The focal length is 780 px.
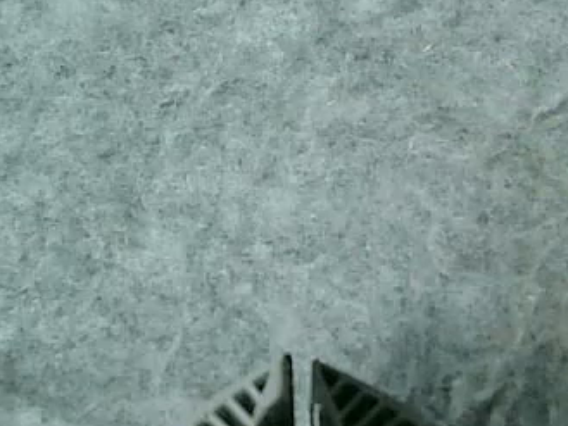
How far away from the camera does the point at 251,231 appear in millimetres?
186

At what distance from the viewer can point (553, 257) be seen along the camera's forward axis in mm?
171

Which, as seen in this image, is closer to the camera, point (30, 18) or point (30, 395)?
point (30, 395)

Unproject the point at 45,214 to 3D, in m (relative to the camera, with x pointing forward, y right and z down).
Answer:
(0.197, -0.057, 0.001)

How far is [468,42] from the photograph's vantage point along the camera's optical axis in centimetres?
19.7

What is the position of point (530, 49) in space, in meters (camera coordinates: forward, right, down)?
(0.194, 0.062, -0.042)

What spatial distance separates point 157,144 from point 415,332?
0.08m

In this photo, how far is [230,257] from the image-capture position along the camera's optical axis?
0.18m

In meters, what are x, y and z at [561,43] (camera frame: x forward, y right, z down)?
(0.193, 0.070, -0.043)

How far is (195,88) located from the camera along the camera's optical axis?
0.672 feet

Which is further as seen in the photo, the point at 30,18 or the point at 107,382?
the point at 30,18

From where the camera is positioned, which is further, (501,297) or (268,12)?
(268,12)

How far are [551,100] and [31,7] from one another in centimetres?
14.1

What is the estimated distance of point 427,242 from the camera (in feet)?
0.58

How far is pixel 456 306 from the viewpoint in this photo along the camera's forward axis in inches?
6.71

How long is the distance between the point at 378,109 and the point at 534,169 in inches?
1.62

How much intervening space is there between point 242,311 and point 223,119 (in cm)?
5.0

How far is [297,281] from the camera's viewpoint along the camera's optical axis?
179mm

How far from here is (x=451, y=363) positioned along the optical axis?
16.6 centimetres

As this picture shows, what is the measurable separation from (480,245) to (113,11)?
11.8cm

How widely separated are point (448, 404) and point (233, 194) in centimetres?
7.1
